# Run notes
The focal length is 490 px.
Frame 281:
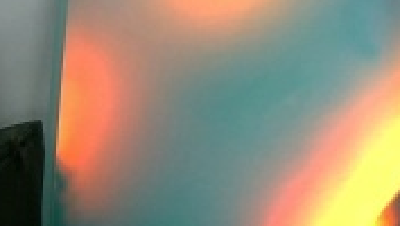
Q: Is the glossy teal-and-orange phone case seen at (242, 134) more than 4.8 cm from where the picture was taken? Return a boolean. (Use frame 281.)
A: true
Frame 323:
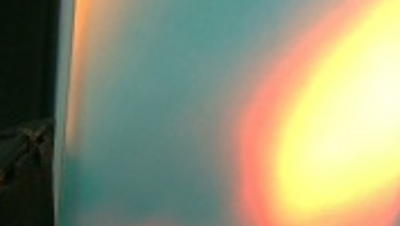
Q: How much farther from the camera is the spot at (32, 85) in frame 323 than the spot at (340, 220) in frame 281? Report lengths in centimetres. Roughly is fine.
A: 9 cm
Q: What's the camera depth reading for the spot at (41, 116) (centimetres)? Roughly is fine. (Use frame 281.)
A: 10 cm
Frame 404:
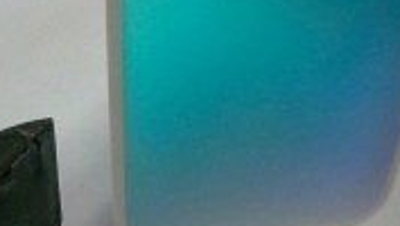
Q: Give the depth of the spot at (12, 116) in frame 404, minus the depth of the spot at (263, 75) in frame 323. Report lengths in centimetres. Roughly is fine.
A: 17 cm
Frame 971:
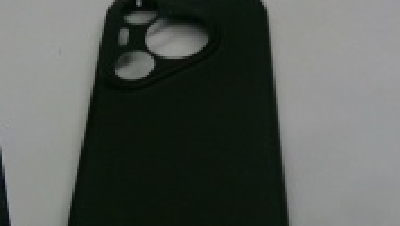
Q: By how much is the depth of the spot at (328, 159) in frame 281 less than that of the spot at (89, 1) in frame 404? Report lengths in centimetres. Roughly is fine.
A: 25 cm
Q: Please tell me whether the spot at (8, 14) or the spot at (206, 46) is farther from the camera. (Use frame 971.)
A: the spot at (8, 14)
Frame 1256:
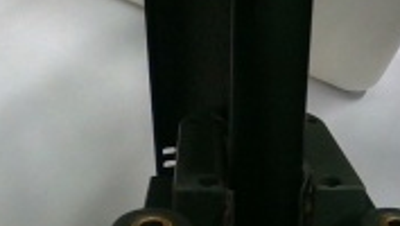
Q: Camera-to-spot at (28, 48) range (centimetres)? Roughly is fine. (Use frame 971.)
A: 24 cm
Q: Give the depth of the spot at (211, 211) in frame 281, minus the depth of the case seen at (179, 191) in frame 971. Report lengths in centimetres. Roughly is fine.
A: -9 cm
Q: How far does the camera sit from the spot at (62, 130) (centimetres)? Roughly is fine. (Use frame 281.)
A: 9 cm
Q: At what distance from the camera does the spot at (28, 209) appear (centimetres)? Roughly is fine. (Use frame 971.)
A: 18 cm
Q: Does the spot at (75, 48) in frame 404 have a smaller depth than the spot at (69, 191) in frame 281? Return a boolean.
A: false
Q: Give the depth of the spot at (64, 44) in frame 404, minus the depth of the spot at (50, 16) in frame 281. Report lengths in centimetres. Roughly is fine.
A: 19 cm
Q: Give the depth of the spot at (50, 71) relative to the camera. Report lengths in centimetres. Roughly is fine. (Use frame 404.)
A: 29 cm
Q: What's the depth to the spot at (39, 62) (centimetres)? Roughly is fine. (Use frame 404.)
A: 29 cm
